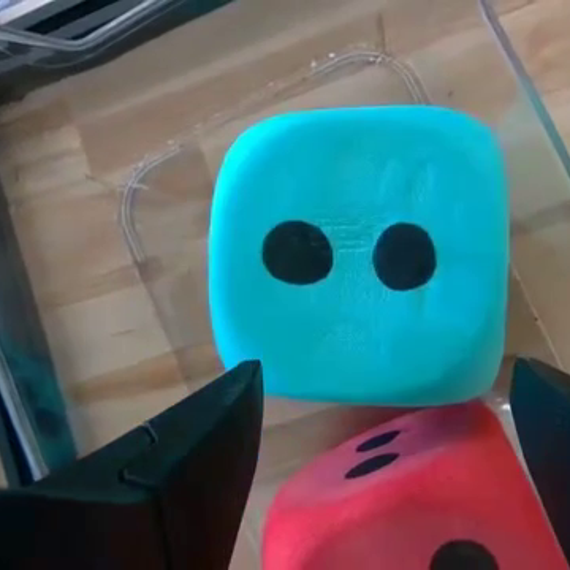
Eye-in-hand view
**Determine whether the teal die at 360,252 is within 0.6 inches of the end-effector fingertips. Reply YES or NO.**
NO

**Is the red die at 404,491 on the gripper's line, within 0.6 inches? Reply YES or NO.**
NO

